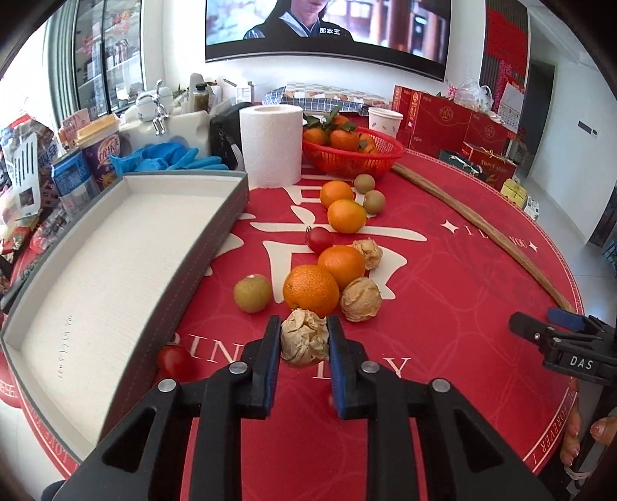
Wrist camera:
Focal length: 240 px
- 6 cm wide hole, the brown-green round fruit seen at (253, 291) pass or not
Write 1 for yes and 0 for no.
- 1
- Determine whether the red basket seen at (331, 160) or the brown-green round fruit seen at (253, 291) is closer to the camera. Reply in plain English.
- The brown-green round fruit is closest.
- Taking depth into account, what's the distance between the red basket seen at (331, 160) and the brown-green round fruit seen at (253, 291)? Reply in plain English.
- Approximately 21.1 cm.
